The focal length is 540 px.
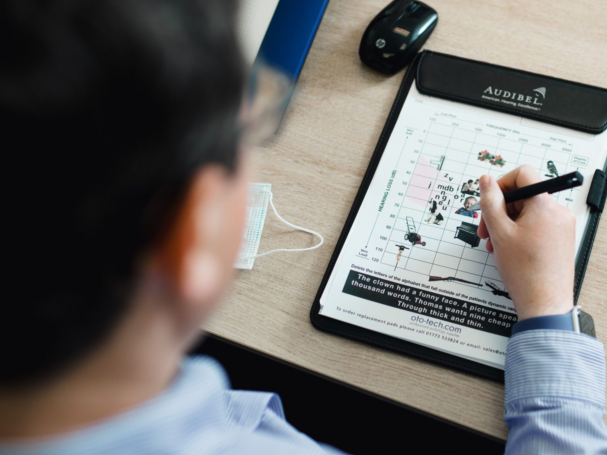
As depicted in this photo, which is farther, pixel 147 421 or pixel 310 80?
pixel 310 80

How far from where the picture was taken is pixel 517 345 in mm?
583

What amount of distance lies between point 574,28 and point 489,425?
1.98ft

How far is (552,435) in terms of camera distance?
538mm

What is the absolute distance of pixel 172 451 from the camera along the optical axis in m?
0.39

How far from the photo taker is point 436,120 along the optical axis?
2.51 ft

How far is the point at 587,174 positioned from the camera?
682mm

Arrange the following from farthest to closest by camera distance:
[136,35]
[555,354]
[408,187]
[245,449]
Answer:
[408,187] > [555,354] > [245,449] > [136,35]

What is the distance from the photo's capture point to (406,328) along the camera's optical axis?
0.64 m

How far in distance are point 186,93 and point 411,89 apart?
1.94 feet

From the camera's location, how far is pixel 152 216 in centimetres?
29

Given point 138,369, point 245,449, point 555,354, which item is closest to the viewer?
point 138,369

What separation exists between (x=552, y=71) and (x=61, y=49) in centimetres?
73

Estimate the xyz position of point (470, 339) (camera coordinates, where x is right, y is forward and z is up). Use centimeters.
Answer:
(20, 62, -13)

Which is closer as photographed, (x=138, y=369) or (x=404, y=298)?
(x=138, y=369)

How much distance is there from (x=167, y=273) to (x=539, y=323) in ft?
1.42

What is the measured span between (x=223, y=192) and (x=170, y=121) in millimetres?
74

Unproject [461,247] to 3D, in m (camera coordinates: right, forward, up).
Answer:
(0.20, 0.67, -0.03)

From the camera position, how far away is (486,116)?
2.46 feet

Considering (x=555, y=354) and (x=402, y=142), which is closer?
(x=555, y=354)

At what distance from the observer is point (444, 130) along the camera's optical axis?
752 mm

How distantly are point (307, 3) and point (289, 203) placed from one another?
0.35 metres

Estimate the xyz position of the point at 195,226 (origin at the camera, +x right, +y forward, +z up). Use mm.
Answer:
(-63, 318, 0)
